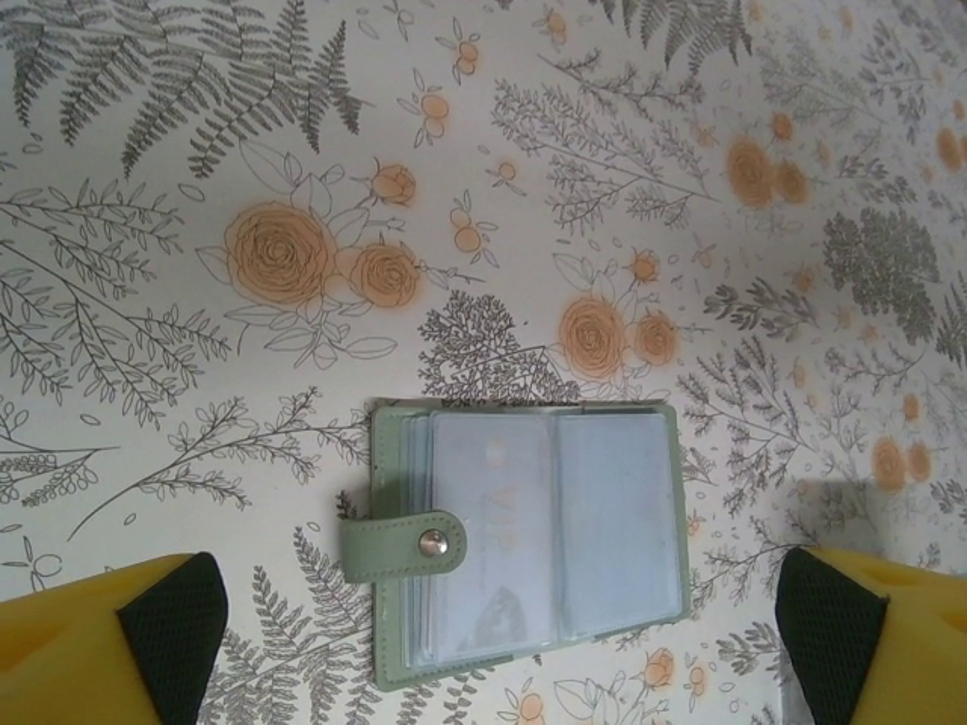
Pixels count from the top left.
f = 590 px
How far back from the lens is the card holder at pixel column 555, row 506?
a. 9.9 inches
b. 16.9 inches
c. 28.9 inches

a

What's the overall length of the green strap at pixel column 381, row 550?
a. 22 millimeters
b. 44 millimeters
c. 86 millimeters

b

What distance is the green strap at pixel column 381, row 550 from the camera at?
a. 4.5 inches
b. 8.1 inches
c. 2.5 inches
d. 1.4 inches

b

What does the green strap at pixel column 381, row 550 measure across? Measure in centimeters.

2.1 centimeters

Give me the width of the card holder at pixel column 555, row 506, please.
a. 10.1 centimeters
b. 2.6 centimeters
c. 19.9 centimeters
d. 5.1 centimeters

a

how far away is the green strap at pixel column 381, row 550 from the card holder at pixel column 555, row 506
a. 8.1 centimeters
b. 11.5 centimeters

a

